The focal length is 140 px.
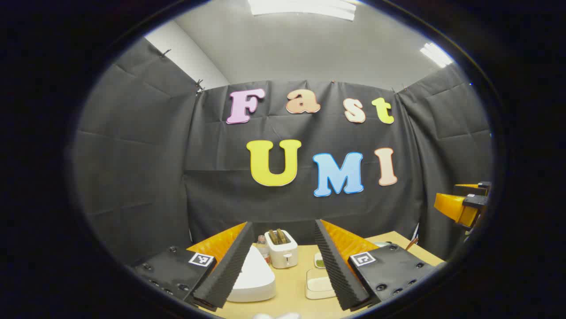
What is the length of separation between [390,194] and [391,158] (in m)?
0.333

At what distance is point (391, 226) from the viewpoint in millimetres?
821

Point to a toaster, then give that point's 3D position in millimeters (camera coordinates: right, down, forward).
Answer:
(283,248), at (-3, 467, 553)

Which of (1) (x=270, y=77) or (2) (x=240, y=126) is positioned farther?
(1) (x=270, y=77)

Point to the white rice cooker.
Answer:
(252, 277)

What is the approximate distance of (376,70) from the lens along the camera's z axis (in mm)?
1668

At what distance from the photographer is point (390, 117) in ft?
3.109

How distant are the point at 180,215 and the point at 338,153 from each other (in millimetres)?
1292

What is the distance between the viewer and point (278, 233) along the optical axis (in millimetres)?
654

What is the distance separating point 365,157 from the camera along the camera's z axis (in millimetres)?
915

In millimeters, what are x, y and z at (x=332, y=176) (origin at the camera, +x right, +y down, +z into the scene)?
(330, 112, 915)

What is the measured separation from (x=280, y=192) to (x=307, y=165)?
27.2 centimetres

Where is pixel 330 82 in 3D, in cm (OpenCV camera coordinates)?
(41.3, -79.0, 101.6)

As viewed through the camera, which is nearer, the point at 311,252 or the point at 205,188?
the point at 311,252

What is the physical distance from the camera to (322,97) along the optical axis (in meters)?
0.991

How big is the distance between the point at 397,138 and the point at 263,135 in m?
1.130

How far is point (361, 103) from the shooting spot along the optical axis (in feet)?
3.197

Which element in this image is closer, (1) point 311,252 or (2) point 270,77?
(1) point 311,252

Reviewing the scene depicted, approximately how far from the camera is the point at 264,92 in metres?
1.037

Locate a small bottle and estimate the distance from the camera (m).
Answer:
(262,245), 0.588 m
